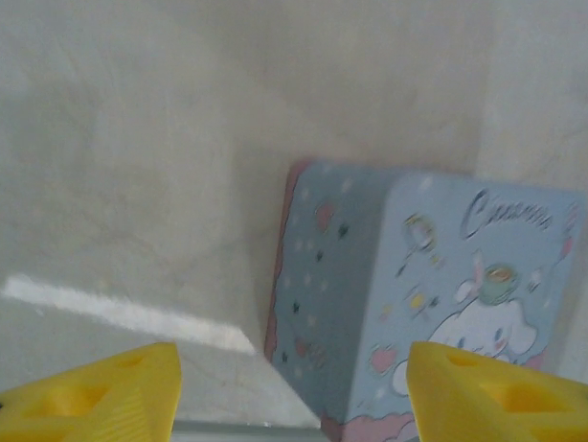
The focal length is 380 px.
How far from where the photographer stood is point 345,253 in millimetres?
156

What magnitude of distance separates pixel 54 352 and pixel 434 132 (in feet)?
0.80

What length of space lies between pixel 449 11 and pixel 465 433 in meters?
0.24

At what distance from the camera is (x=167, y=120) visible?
0.530 feet

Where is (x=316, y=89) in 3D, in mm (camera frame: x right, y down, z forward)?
(12, -69, 196)

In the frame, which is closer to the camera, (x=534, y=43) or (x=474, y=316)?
(x=474, y=316)

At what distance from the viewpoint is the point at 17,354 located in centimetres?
15.3

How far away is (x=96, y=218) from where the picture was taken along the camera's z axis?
0.512 feet

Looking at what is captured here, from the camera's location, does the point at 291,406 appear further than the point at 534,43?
No

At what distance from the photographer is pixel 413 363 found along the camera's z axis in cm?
9.0

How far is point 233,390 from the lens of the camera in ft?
0.70

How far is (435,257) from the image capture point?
0.521 ft

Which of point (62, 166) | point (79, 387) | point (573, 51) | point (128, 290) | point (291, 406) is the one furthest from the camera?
point (573, 51)

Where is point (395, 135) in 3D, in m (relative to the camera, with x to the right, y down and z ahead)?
(0.062, -0.053, 0.232)

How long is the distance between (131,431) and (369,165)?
190 mm

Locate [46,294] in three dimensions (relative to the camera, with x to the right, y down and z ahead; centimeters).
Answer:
(-10.2, 3.0, 15.3)

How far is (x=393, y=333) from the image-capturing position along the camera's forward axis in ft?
0.51

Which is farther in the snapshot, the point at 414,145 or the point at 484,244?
the point at 414,145

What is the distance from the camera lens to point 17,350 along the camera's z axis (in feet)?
0.50

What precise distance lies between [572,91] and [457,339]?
0.28 metres

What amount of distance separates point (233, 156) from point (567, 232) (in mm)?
198

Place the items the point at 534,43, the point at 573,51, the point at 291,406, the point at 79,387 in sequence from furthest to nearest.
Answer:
the point at 573,51 → the point at 534,43 → the point at 291,406 → the point at 79,387

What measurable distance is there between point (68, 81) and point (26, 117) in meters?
0.02
